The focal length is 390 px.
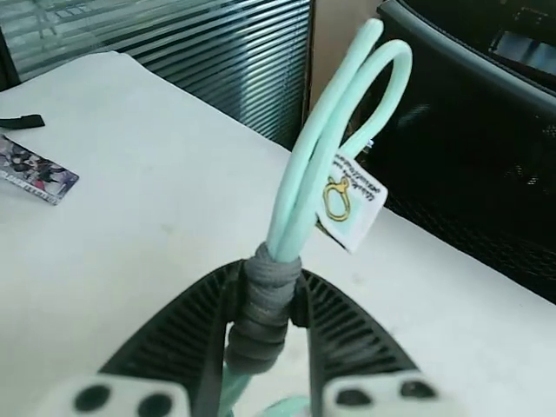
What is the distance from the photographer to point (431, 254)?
1.560ft

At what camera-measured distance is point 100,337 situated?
36.6 centimetres

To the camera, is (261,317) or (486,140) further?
(486,140)

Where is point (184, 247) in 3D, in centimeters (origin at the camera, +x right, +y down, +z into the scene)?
(-11.7, 4.4, 44.6)

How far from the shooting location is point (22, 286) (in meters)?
0.392

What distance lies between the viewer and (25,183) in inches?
18.29

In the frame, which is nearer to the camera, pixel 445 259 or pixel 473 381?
pixel 473 381

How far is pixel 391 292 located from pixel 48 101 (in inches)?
22.57

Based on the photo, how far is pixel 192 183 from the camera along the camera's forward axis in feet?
1.693

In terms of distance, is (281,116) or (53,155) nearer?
(53,155)

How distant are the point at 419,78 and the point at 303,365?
38.1 cm

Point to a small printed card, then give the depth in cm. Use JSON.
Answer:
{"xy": [39, 171], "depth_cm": 48.2}

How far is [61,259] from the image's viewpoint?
41.8cm

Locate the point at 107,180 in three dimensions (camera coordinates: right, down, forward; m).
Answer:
(-0.231, -0.036, 0.504)

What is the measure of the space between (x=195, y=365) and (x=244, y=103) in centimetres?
109.6

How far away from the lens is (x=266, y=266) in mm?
122

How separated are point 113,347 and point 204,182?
0.232 meters

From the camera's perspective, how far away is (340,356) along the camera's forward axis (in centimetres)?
9.2
